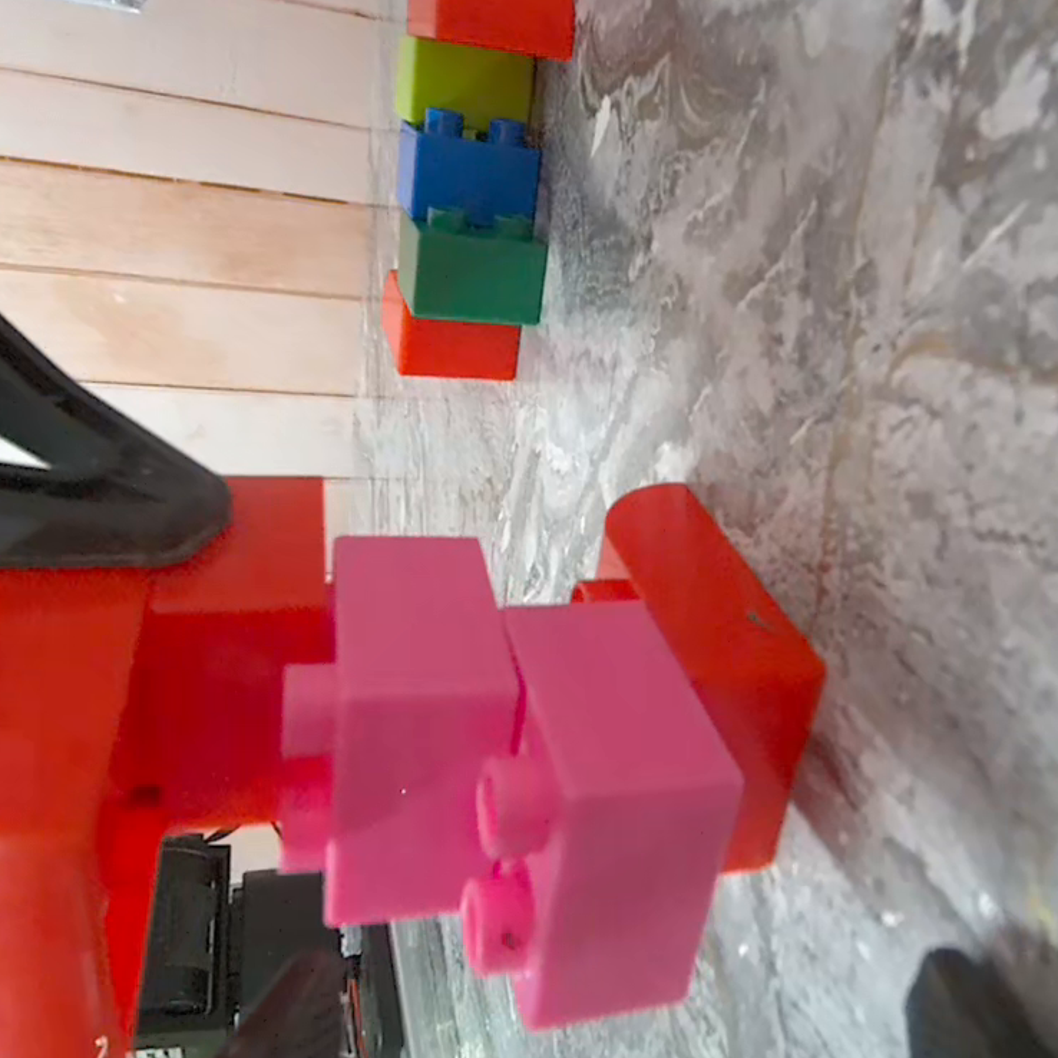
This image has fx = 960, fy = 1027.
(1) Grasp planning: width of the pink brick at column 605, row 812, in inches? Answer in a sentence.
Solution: Measured across, the pink brick at column 605, row 812 comes to 1 inch.
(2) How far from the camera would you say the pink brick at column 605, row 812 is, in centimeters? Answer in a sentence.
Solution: The range from the camera to the pink brick at column 605, row 812 is 10 centimeters.
